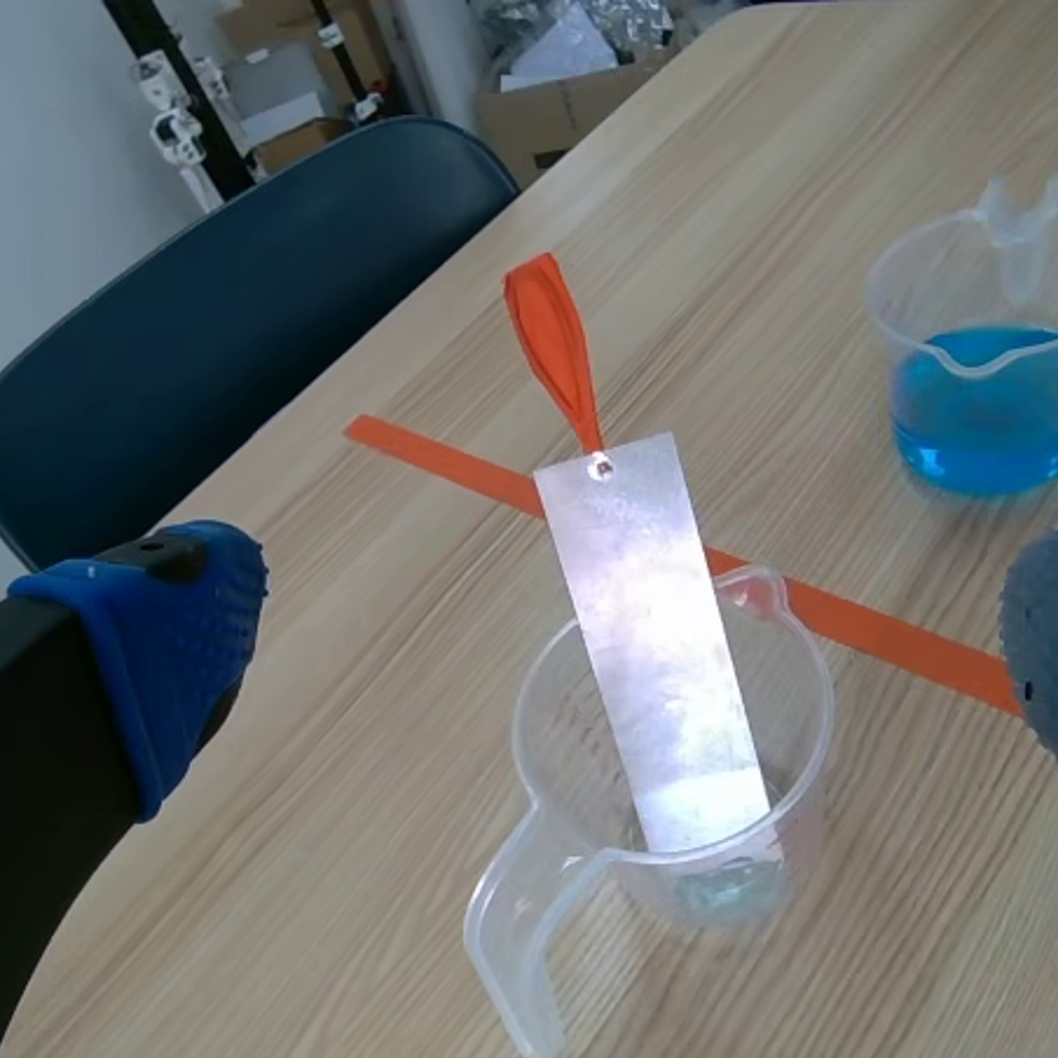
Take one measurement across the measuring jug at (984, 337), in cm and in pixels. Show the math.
Physical span ≈ 11.2 cm
Opposite edges: (931, 480), (1032, 210)
Span in pixels = √((1032 - 931)² + (480 - 210)²) = 288 px
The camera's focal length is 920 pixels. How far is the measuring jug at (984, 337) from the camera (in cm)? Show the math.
Depth = focal length × physical span / span in pixels = 920 × 11.2 / 288 = 35.8 cm
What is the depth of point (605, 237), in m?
0.61
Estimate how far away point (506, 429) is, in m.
0.52
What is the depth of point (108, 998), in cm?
36.2
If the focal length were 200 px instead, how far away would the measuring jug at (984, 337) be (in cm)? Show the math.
Depth = focal length × physical span / span in pixels = 200 × 11.2 / 288 = 7.8 cm
